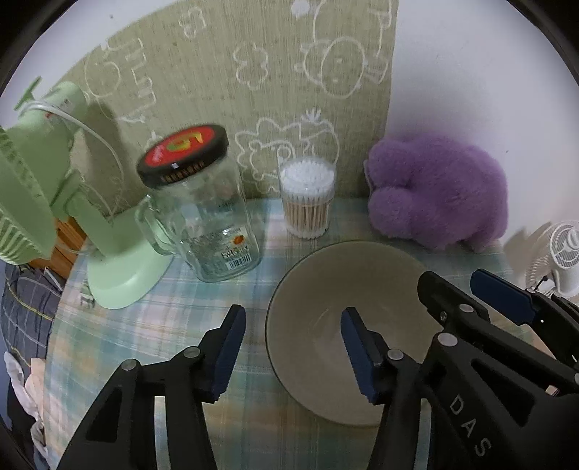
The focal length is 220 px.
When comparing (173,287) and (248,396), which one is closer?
(248,396)

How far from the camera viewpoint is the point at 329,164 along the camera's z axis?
0.211 meters

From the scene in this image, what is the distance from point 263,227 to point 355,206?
120mm

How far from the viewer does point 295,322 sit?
137 millimetres

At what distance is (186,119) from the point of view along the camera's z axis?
0.204m

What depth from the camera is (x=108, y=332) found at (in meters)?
0.185

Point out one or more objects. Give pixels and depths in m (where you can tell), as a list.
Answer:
- purple plush toy [437,191]: 0.189 m
- green desk fan [72,201]
- plaid tablecloth [162,318]: 0.199 m
- glass handled jar [202,217]
- single beige bowl [325,281]: 0.154 m

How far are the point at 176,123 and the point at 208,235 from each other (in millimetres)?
161

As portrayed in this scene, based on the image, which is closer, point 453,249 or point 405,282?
point 405,282

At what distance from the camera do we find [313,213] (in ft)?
0.713

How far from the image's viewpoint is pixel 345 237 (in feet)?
0.813

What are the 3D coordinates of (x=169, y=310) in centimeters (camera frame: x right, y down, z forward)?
(-12.9, 6.2, 20.4)

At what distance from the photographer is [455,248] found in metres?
0.228

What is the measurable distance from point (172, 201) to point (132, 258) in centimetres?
14.4

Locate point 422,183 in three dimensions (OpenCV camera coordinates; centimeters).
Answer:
(13.6, -7.2, 19.7)

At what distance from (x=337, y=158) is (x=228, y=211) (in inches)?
6.32

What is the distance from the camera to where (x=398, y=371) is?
0.061m
